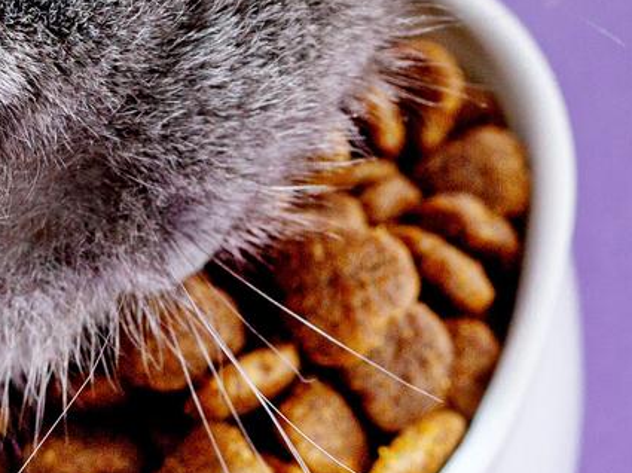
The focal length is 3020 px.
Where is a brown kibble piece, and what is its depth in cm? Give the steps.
Position in the image: (344, 290)
Endpoints: (287, 307), (414, 271)
Apparent span = sqrt((414 - 287)^2 + (307 - 271)^2) = 132 px
True span ≈ 1.5 cm
Depth = focal length * true span / apparent span = 3020 * 1.5 / 132 = 34.3 cm
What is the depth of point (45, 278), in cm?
30.9
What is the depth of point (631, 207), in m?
0.440
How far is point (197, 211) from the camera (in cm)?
30.6
